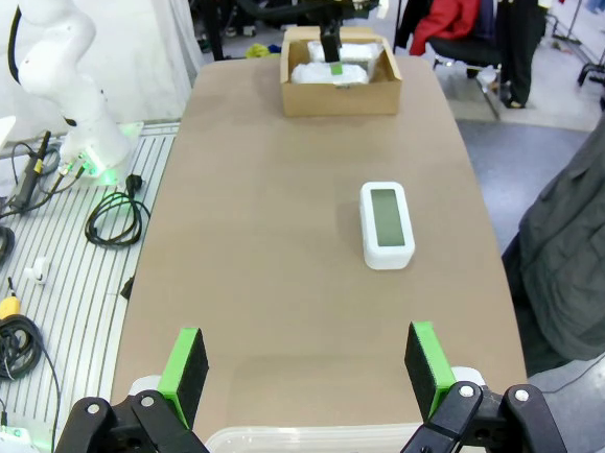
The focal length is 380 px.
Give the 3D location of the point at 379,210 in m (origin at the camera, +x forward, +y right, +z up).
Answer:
(0.575, 0.118, 0.025)

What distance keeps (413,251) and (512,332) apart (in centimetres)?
20.1

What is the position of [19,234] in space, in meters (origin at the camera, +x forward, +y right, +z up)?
(0.806, -0.745, -0.020)

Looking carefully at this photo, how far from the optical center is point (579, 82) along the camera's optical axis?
236.4cm

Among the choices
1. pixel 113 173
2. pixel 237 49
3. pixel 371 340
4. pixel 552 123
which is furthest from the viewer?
pixel 237 49

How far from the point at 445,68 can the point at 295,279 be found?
2.487 m

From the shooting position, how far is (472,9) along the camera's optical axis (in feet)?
6.223

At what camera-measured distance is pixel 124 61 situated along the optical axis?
5.597 ft

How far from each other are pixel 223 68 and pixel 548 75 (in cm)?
280.5

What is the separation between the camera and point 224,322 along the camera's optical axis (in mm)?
530

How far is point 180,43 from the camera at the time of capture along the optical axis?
192.6 centimetres

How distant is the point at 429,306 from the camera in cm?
52.9

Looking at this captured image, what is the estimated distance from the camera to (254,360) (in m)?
0.495

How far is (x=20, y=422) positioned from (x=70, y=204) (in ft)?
1.810

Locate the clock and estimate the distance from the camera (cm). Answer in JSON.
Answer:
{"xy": [386, 224], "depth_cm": 55.9}

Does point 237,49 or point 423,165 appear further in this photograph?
point 237,49

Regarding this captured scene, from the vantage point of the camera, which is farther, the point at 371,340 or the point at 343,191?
the point at 343,191

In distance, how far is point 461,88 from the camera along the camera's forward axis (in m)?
2.321
